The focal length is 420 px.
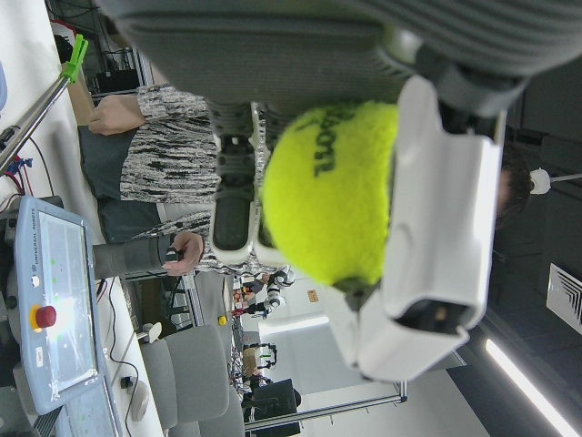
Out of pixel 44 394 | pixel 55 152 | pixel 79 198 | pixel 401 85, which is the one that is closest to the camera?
pixel 401 85

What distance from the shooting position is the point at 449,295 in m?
0.07

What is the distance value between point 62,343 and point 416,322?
69.9 cm

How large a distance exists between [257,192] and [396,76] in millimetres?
101

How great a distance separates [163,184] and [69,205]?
23.3cm

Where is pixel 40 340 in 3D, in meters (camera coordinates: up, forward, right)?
(-0.170, 0.579, -0.348)

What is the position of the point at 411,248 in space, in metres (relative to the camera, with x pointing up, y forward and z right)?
(-0.006, 0.072, 0.020)

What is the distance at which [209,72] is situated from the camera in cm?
9.1

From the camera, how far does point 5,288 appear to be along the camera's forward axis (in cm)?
57.9

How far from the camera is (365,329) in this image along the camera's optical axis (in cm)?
8.8

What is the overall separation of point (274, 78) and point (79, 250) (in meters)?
0.77

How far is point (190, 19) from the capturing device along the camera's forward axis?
0.257 ft

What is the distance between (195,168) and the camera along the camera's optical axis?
1130mm

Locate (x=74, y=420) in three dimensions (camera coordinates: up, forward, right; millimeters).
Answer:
(-374, 770, -401)

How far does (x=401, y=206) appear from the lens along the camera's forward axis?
0.07m

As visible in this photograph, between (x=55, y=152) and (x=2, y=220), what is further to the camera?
(x=55, y=152)

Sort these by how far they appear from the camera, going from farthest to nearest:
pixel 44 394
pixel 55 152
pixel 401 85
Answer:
pixel 55 152 > pixel 44 394 > pixel 401 85

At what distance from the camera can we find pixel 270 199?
110 mm

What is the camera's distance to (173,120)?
1.15 meters

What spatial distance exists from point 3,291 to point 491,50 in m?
0.68

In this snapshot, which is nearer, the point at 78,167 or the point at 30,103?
the point at 30,103

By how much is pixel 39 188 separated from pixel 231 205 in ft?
2.97

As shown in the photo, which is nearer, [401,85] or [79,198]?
[401,85]
